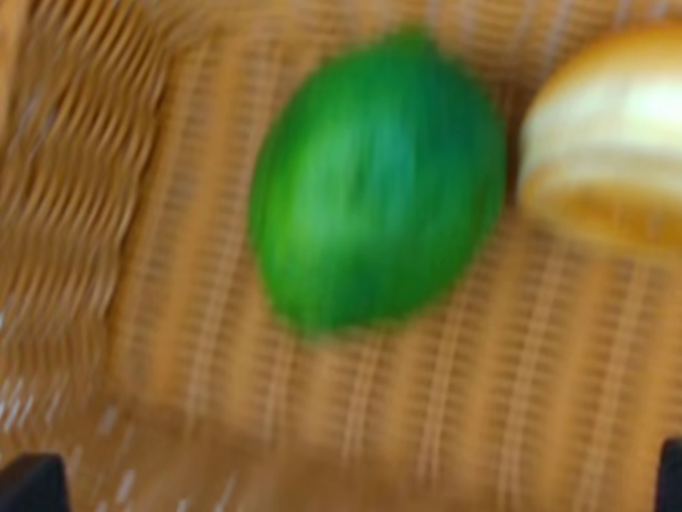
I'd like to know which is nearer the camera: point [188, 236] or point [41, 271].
point [41, 271]
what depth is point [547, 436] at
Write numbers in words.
twenty-six centimetres
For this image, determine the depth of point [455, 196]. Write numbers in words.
twenty-two centimetres
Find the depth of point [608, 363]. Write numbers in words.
twenty-seven centimetres
